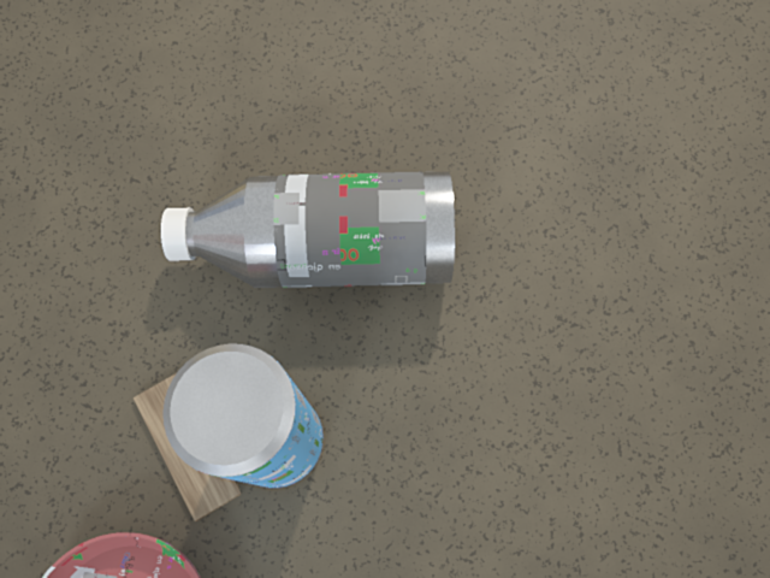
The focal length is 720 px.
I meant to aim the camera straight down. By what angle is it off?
about 17 deg
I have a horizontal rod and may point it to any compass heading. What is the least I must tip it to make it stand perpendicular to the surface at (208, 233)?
about 53 deg
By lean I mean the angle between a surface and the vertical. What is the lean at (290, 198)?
about 77 deg
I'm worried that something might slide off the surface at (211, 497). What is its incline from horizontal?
about 0 deg
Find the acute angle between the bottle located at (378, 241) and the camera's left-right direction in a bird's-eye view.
about 1 deg
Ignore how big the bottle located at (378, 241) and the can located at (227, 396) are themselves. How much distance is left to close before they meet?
about 56 millimetres
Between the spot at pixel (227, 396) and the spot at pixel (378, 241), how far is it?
about 134 millimetres
